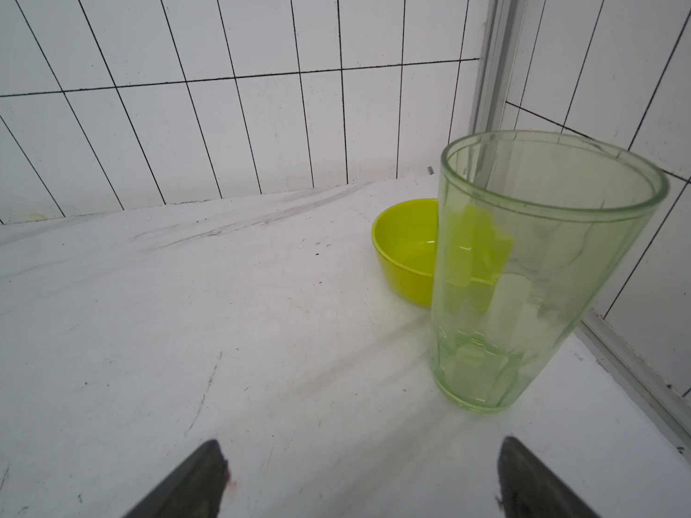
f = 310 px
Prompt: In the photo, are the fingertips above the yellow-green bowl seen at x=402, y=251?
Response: No.

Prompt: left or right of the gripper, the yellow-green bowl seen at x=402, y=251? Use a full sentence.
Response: Horizontally, the yellow-green bowl seen at x=402, y=251 is offset from the gripper to the right.

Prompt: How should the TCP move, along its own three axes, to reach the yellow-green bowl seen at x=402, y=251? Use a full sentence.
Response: In the end effector's own frame, reaching the yellow-green bowl seen at x=402, y=251 takes a move of 40 mm right, 25 mm down and 220 mm forward.

